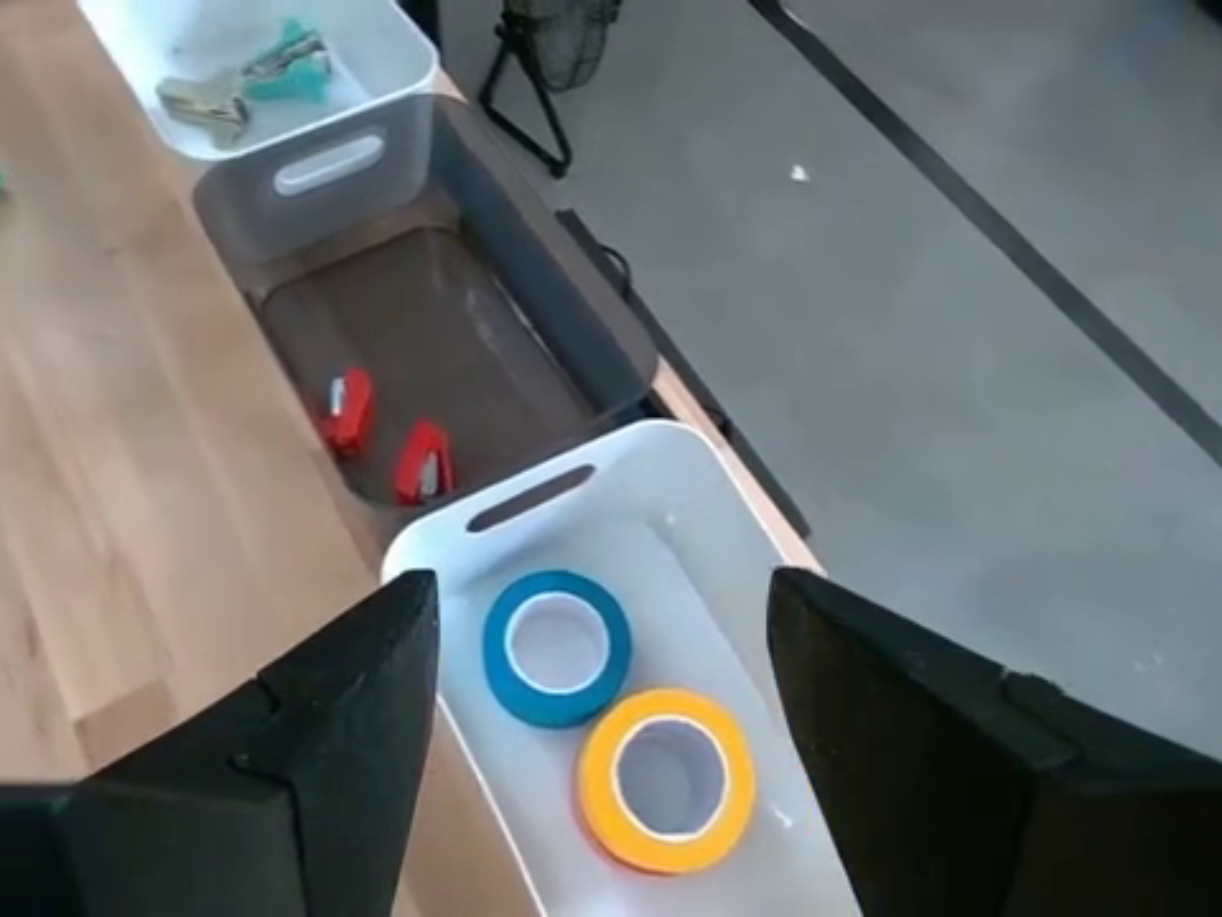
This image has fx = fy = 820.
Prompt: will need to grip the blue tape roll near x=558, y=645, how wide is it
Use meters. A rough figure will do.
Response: 0.06m

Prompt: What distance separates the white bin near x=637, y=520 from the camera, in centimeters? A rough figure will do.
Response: 38cm

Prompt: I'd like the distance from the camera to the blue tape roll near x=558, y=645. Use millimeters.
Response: 344mm

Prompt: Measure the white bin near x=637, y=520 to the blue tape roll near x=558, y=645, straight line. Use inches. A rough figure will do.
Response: 3in

